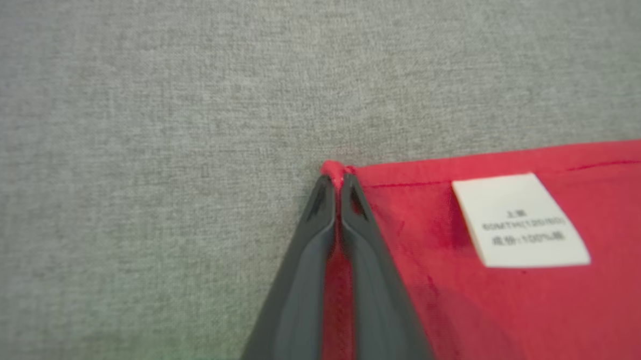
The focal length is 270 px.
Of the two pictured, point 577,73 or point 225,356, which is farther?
point 577,73

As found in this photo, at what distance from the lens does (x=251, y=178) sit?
0.085 m

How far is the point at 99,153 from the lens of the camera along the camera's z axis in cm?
8.4

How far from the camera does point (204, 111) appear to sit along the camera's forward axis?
8.7cm

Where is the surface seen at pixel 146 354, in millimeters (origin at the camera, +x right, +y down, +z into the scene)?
(-51, 51, 77)

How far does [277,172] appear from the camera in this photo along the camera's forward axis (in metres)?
0.085

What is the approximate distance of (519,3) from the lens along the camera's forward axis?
10.3 cm

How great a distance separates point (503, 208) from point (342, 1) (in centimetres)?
9.3

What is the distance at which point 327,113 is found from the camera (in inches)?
3.51

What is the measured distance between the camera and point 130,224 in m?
0.081

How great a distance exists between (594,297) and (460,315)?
0.051 metres

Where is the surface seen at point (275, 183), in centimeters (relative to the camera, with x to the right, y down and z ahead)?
(-1.4, 0.1, 8.5)

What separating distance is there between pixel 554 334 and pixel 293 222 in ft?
0.309

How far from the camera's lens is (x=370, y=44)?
9.4cm

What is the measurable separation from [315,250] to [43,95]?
10.6cm
